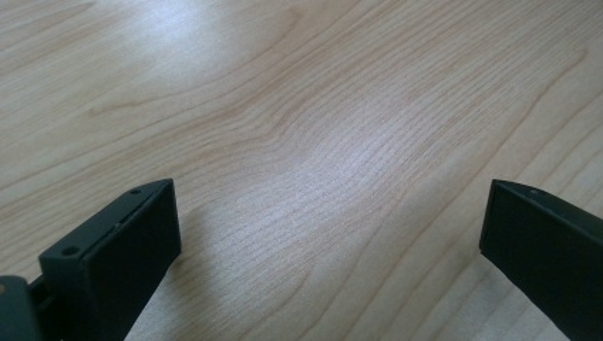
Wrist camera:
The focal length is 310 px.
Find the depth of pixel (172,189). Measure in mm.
81 mm

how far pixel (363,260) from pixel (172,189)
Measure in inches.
2.4 in

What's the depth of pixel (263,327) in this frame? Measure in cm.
8.9 cm

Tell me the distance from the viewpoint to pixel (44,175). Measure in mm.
107 mm

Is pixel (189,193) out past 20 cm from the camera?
no

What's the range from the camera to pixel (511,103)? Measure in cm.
12.5 cm

